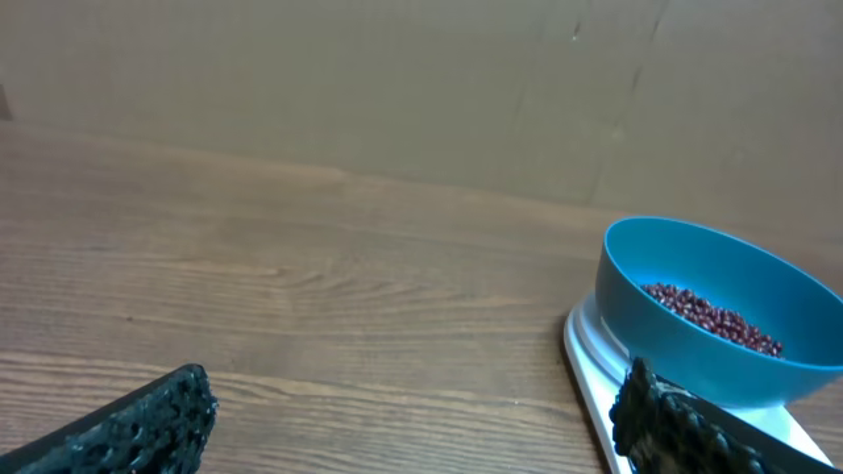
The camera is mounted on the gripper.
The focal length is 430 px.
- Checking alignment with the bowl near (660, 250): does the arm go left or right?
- For the bowl near (660, 250), it's right.
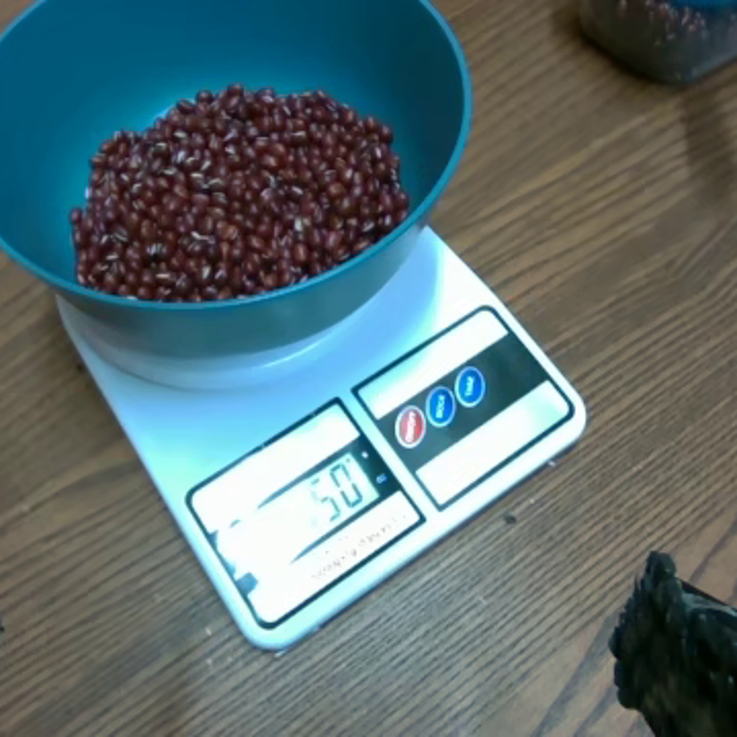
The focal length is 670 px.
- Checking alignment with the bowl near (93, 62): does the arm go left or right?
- For the bowl near (93, 62), it's left.
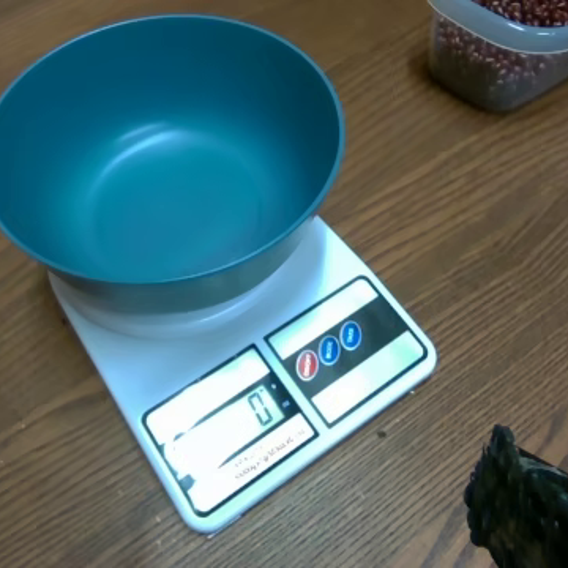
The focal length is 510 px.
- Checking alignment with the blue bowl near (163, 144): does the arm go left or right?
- For the blue bowl near (163, 144), it's left.
